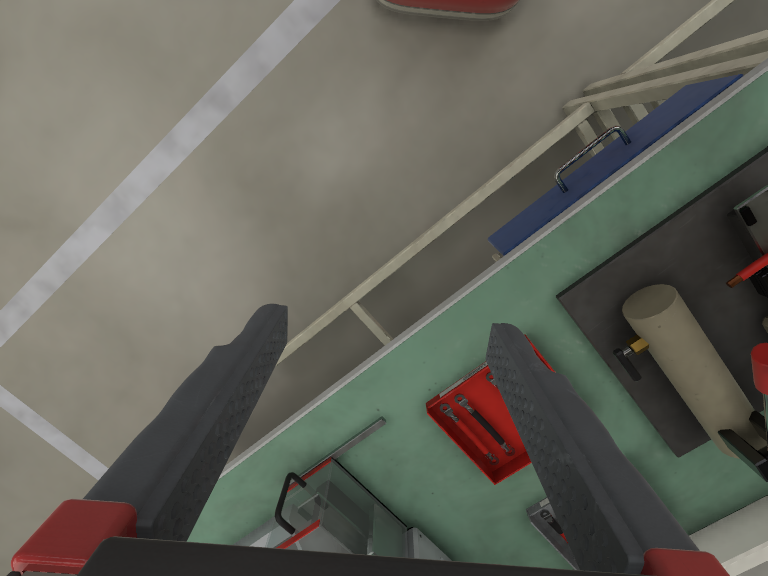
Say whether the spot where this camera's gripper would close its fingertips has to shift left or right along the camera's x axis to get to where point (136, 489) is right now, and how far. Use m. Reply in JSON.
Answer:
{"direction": "left", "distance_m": 0.046}

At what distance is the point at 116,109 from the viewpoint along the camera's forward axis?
4.427ft

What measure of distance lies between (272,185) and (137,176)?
0.463 metres

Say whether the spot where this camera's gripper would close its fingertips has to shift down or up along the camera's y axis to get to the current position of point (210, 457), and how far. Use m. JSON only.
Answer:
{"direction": "down", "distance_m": 0.020}

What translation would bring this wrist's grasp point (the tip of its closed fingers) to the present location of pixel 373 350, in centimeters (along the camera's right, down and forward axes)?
(-4.3, 22.8, 145.7)

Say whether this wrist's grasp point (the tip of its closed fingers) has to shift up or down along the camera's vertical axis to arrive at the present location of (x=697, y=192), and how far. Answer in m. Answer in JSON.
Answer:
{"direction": "up", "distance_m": 0.152}

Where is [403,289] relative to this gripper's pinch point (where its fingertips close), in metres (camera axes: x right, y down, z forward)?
(0.071, -0.013, 1.373)

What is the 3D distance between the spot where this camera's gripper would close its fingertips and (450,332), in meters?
0.499

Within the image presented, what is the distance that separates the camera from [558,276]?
0.621 m

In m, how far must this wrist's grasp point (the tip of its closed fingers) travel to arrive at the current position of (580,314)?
0.543

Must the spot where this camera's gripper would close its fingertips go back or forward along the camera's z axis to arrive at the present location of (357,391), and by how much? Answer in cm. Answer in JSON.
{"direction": "forward", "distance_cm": 52.3}

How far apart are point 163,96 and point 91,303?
0.823 m

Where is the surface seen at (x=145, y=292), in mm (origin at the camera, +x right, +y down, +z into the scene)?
(-898, 17, 1556)

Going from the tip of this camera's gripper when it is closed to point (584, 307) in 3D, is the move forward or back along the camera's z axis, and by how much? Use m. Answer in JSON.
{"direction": "forward", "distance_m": 0.452}

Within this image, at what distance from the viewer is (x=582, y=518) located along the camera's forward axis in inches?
3.42

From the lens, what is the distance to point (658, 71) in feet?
3.101

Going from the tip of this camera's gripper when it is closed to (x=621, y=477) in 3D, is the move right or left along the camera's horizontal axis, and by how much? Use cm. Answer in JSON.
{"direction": "right", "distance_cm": 4.9}

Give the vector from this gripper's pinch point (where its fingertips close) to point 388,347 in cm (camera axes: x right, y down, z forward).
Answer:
(0.6, 7.9, 50.7)

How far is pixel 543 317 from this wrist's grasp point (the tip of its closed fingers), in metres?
0.536

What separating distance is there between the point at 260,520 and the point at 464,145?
47.16 inches
